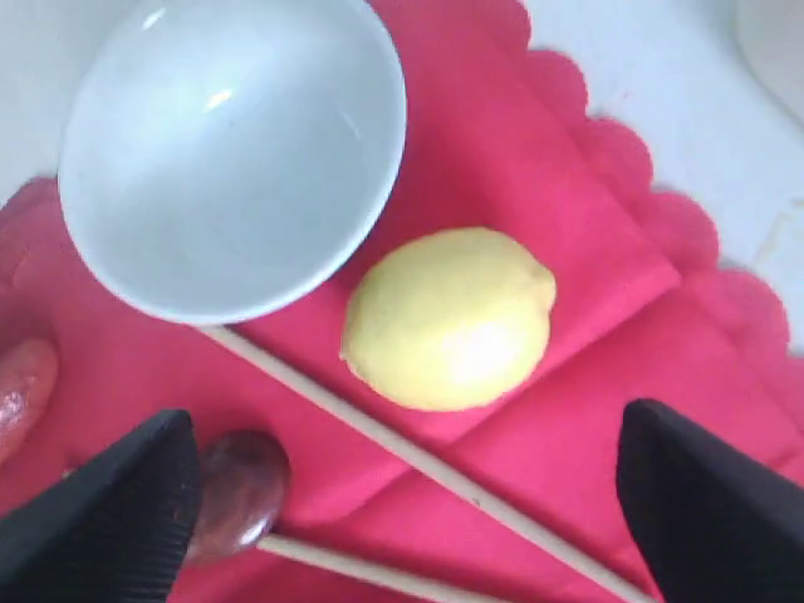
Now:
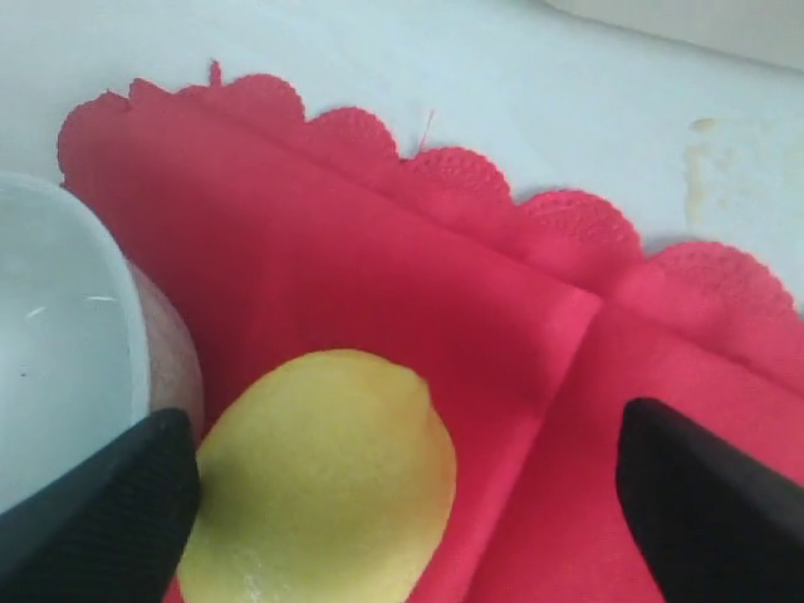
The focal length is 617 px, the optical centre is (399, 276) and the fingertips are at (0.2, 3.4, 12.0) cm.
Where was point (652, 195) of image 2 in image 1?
[742, 232]
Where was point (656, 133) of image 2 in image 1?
[766, 193]
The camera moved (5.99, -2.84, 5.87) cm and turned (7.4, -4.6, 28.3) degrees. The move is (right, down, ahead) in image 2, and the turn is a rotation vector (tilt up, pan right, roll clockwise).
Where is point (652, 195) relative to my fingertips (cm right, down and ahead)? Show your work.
In image 1: (742, 232)
Lens distortion: small
Corrected for the turn = (742, 232) rotated by (-7.4, 4.6, -28.3) degrees = (755, 134)
Shift in x = 755 - 652 = 103 px
Pixels from centre = 755 - 399 = 356 px
Depth = (focal length * move right - pixels from centre * move ahead) / shift = (617 * 5.99 - 356 * 5.87) / 103 = (3695.83 - 2089.72) / 103 = 1606.11 / 103 = 15.6 cm
Right of the camera = (x - centre x) * depth / focal length = (652 - 399) * 15.6 / 617 = 6.4 cm
Down from the camera = (y - centre y) * depth / focal length = (195 - 276) * 15.6 / 617 = -2.0 cm
From the fingertips = (right, down, depth) - fingertips = (6.4, -2.0, 15.6) - (0.2, 3.4, 12.0) = (6.2, -5.4, 3.6) cm
Would closing now pinch that exact spot? no
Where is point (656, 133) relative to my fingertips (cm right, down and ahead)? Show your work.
In image 1: (766, 193)
Lens distortion: small
Corrected for the turn = (766, 193) rotated by (-7.4, 4.6, -28.3) degrees = (756, 89)
Shift in x = 756 - 656 = 100 px
Pixels from centre = 756 - 399 = 357 px
Depth = (focal length * move right - pixels from centre * move ahead) / shift = (617 * 5.99 - 357 * 5.87) / 100 = (3695.83 - 2095.59) / 100 = 1600.24 / 100 = 16.0 cm
Right of the camera = (x - centre x) * depth / focal length = (656 - 399) * 16.0 / 617 = 6.7 cm
Down from the camera = (y - centre y) * depth / focal length = (133 - 276) * 16.0 / 617 = -3.7 cm
From the fingertips = (right, down, depth) - fingertips = (6.7, -3.7, 16.0) - (0.2, 3.4, 12.0) = (6.5, -7.1, 4.0) cm
Would closing now pinch that exact spot? no
